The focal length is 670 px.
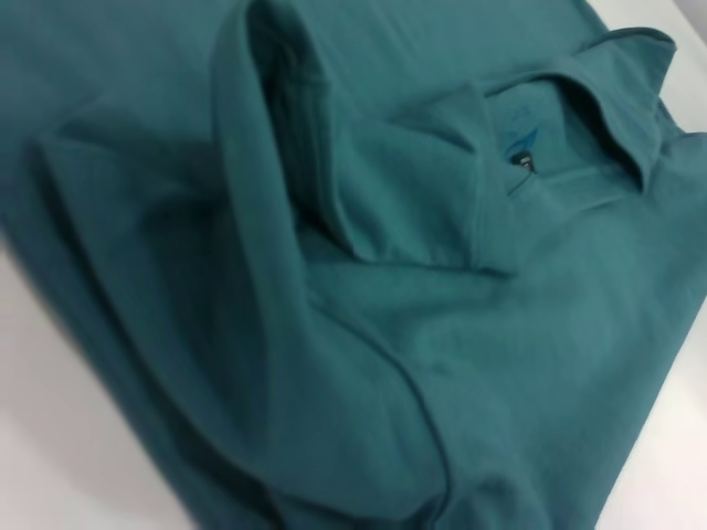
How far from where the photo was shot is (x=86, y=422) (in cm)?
17.2

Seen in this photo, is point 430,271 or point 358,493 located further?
point 430,271

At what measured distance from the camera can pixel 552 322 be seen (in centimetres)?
31.5

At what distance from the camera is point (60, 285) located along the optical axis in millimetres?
179

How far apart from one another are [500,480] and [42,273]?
15.6cm

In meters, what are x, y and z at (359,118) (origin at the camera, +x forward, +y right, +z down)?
(0.294, 0.006, -0.066)

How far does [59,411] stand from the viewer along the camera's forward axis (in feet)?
0.556

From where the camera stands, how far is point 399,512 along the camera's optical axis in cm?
18.3

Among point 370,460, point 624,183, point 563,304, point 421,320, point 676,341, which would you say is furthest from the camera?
point 624,183

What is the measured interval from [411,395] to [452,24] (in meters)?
0.275

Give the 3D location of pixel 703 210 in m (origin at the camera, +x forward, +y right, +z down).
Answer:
(0.480, 0.252, -0.042)

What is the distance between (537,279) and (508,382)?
0.071 m

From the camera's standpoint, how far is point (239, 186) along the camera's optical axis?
0.547 ft

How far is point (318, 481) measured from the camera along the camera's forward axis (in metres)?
0.173

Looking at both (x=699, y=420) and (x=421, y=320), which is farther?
(x=699, y=420)

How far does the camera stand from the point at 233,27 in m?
0.167

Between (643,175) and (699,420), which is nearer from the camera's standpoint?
(699,420)

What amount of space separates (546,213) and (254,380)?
22.4cm

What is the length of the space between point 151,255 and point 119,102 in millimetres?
59

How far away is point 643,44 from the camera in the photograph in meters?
0.545

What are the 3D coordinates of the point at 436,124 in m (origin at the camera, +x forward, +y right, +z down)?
(0.287, 0.039, -0.062)

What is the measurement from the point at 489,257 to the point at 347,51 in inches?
4.67

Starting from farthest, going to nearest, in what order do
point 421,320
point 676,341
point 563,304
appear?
point 676,341 → point 563,304 → point 421,320
